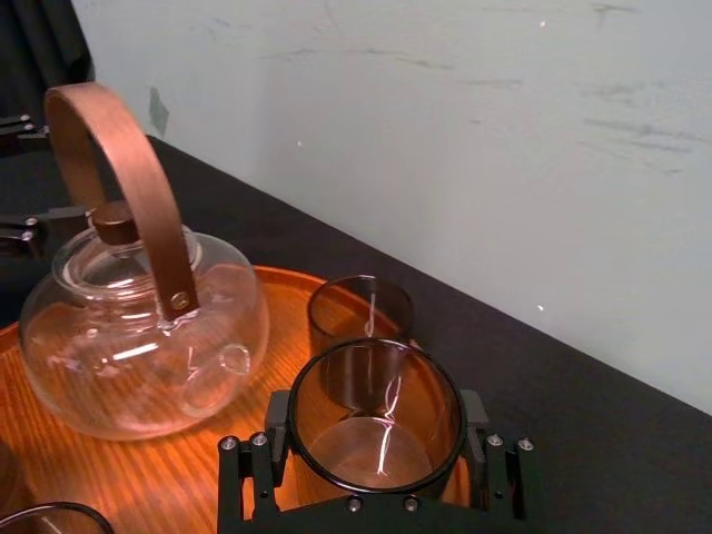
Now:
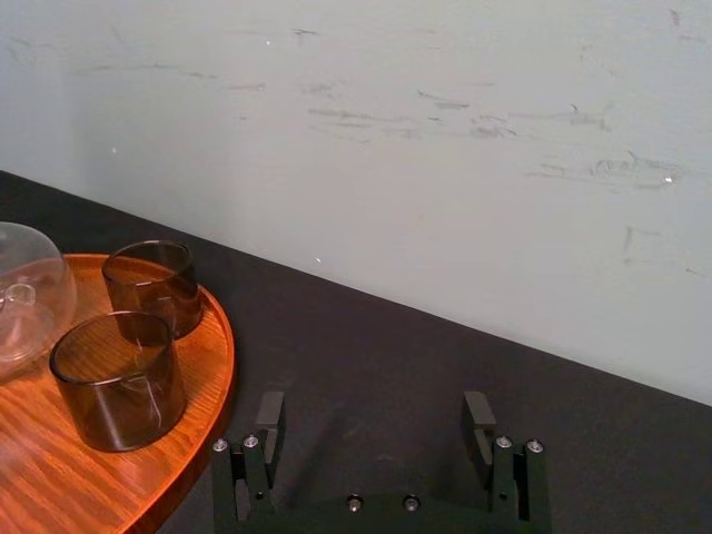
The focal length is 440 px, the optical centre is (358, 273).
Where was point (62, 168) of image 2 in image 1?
[241, 156]
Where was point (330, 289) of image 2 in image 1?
[560, 354]
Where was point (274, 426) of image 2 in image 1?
on the gripper
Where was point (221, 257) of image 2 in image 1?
[413, 284]
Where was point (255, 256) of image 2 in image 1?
[452, 288]
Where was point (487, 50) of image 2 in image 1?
out of view
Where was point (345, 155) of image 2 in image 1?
[629, 186]
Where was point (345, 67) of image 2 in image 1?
[671, 61]
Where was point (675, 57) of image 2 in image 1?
out of view
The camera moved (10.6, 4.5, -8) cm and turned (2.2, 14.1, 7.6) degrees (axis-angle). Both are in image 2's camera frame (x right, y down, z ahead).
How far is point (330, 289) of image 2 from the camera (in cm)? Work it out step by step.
Match in image 1: (560, 354)
Lens distortion: small
Corrected for the turn = (560, 354) rotated by (-2.2, -14.1, -7.6) degrees = (450, 346)
Parallax in x = 450 - 330 = 120 px
Pixels from centre = 450 - 358 = 92 px
Depth = (focal length * move right - pixels from centre * move ahead) / parallax = (440 * 10.6 - 92 * (-8)) / 120 = (4664 - (-736)) / 120 = 5400 / 120 = 45.0 cm
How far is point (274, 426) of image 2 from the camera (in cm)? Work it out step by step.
Match in image 1: it moves with the camera, so can't triangulate
Estimated depth ≈ 16.0 cm
